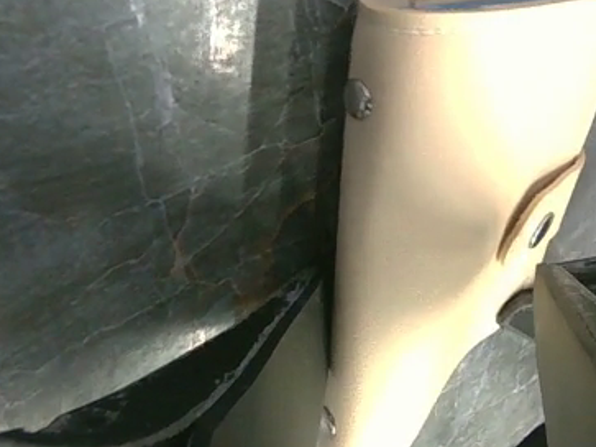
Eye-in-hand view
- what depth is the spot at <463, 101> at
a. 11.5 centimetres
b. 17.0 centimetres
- a
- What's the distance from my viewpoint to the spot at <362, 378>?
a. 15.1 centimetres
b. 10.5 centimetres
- a
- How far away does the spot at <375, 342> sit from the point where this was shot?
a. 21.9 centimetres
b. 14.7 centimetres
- b
